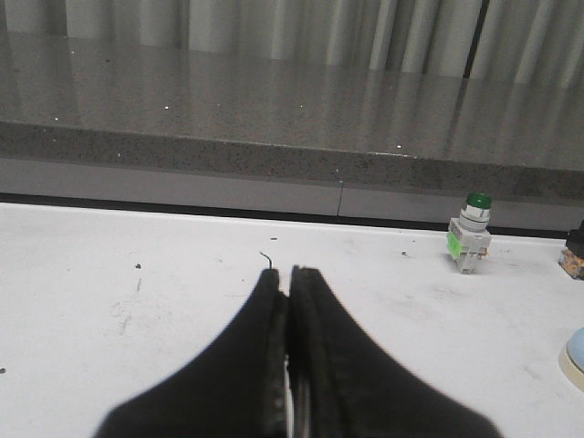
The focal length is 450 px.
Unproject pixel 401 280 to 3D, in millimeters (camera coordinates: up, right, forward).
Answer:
(-82, 109, 449)

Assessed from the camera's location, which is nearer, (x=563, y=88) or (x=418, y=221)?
(x=418, y=221)

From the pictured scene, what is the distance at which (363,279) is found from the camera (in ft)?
1.45

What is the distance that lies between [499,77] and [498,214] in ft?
2.33

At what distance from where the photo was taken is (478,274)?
47.3 cm

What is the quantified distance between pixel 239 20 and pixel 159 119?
62.2cm

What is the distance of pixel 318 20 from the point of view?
106.7 centimetres

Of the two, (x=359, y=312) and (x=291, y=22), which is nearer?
(x=359, y=312)

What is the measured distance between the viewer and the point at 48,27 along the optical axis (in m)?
1.04

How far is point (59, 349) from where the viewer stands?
324 mm

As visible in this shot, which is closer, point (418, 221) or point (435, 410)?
point (435, 410)

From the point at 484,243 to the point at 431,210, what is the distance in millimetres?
105

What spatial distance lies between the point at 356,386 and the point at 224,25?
108.2cm

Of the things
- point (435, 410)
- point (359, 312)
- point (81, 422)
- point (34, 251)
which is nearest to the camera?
point (435, 410)

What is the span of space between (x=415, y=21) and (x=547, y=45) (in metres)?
0.34

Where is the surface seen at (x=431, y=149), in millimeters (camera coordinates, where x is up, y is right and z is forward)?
(59, 166, 538)

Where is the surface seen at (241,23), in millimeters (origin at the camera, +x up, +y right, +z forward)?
(418, -122, 1070)

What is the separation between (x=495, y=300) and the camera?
0.43 meters

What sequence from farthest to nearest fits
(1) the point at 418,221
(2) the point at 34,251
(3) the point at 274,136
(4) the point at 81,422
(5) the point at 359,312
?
(1) the point at 418,221 > (3) the point at 274,136 > (2) the point at 34,251 > (5) the point at 359,312 > (4) the point at 81,422

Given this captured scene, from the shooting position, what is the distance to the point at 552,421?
311 millimetres

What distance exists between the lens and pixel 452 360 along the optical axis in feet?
1.16

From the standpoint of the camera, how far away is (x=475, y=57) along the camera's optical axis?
1.09 metres

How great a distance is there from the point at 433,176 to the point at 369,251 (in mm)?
117
